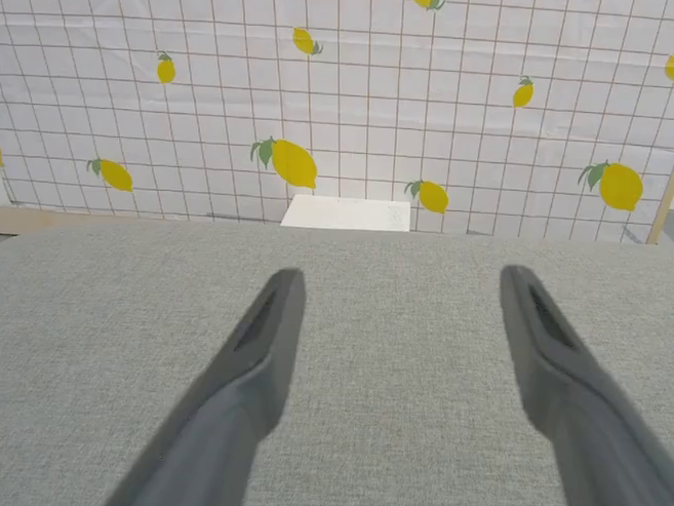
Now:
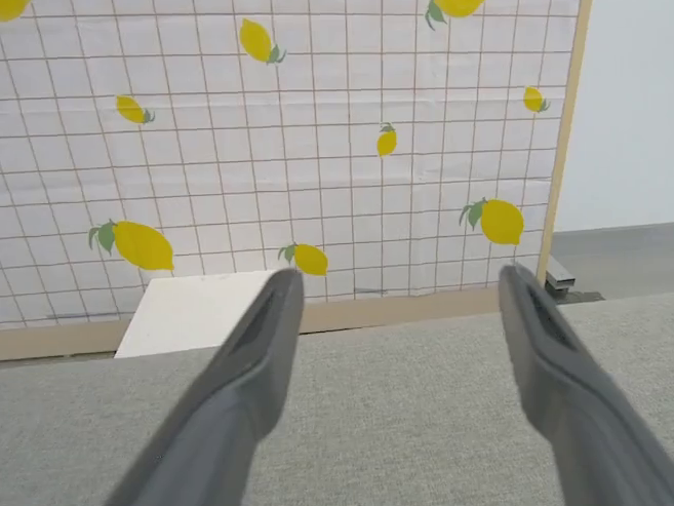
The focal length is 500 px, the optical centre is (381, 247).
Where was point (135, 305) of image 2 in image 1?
[280, 215]
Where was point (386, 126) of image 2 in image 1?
[525, 79]
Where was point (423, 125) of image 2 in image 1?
[560, 82]
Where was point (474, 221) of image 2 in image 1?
[593, 182]
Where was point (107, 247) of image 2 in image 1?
[264, 161]
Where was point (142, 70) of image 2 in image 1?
[318, 6]
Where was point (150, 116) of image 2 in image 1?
[318, 48]
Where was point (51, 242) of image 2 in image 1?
[219, 150]
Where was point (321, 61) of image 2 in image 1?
[476, 11]
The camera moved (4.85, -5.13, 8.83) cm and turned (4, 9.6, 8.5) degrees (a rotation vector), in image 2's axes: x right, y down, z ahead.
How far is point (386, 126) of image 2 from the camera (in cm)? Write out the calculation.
Match in image 1: (525, 79)
Lens distortion: small
Corrected for the turn = (525, 79) rotated by (-4, -9.6, -8.5) degrees = (414, 109)
Disparity in x = 414 - 386 = 28 px
Pixels from centre = 414 - 381 = 33 px
Depth = (focal length * move right - pixels from centre * move ahead) / disparity = (500 * 4.85 - 33 * 8.83) / 28 = (2425 - 291.39) / 28 = 2133.61 / 28 = 76.2 cm
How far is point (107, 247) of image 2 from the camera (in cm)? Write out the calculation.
Match in image 1: (264, 161)
Lens distortion: small
Corrected for the turn = (264, 161) rotated by (-4, -9.6, -8.5) degrees = (163, 218)
Disparity in x = 163 - 107 = 56 px
Pixels from centre = 163 - 381 = -218 px
Depth = (focal length * move right - pixels from centre * move ahead) / disparity = (500 * 4.85 - (-218) * 8.83) / 56 = (2425 - (-1924.94)) / 56 = 4349.94 / 56 = 77.7 cm
